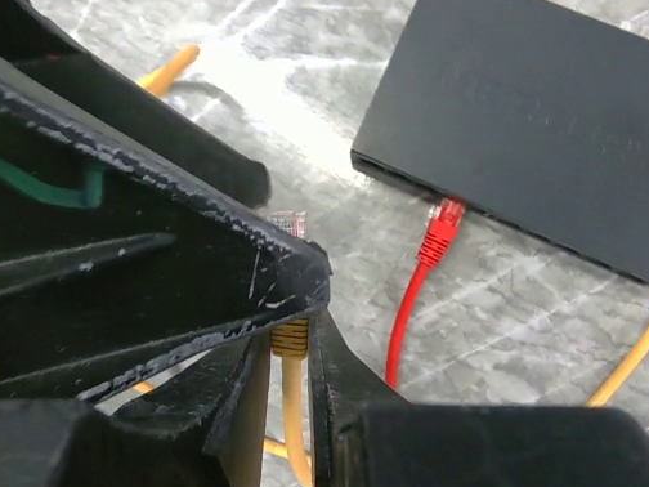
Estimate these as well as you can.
the switch port at (504, 224) ↔ the point at (282, 56) distance: 14.5 cm.
the point at (496, 379) ↔ the point at (28, 229) distance: 23.7 cm.
the point at (421, 155) ↔ the point at (36, 264) distance: 19.0 cm.
the point at (160, 317) ↔ the point at (380, 193) distance: 18.9 cm.
the point at (36, 264) or the point at (496, 379) farther away: The point at (496, 379).
the switch port at (504, 224) distance to camera: 26.0 cm.
